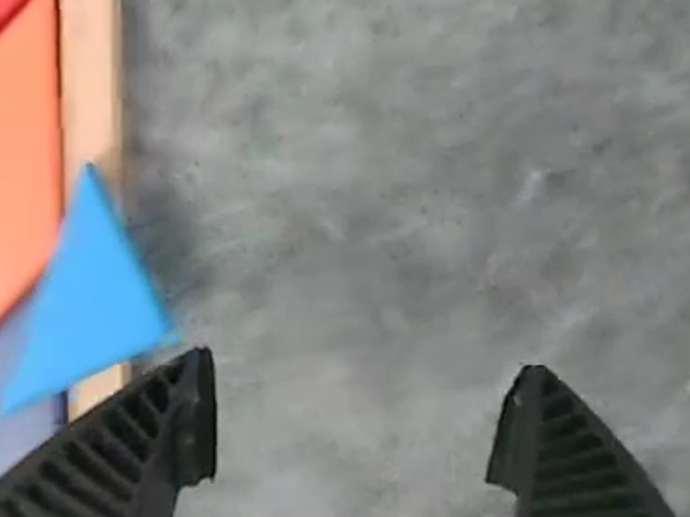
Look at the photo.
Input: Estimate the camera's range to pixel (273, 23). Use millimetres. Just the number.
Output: 161
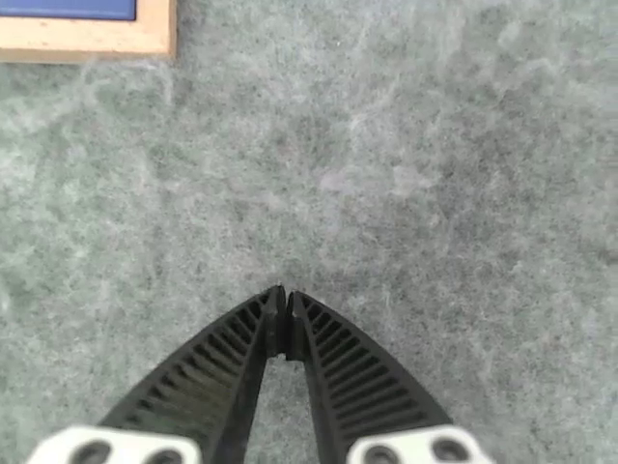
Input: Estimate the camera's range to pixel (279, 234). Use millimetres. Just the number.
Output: 137
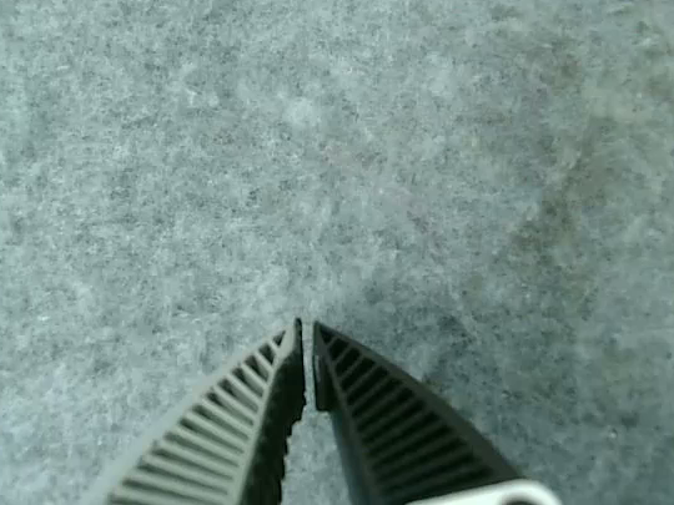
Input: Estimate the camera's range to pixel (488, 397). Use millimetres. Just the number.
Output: 143
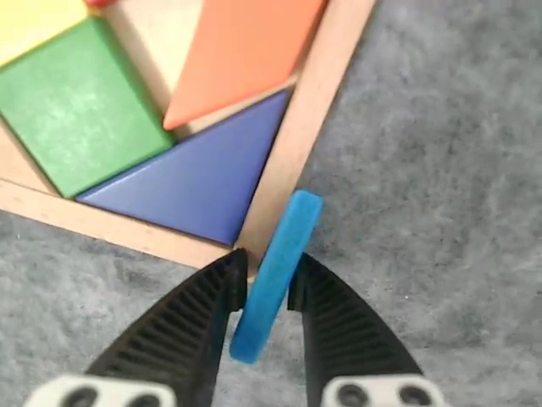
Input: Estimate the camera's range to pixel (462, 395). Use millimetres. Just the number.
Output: 144
